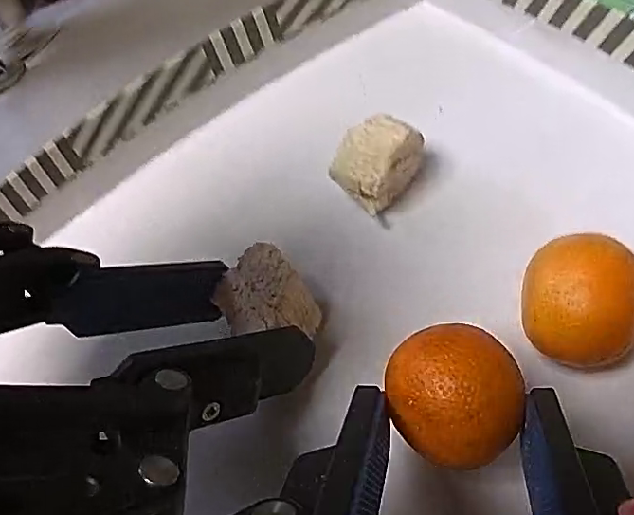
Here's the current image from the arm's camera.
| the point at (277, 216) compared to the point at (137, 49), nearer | the point at (277, 216) |
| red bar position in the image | no red bar in view |
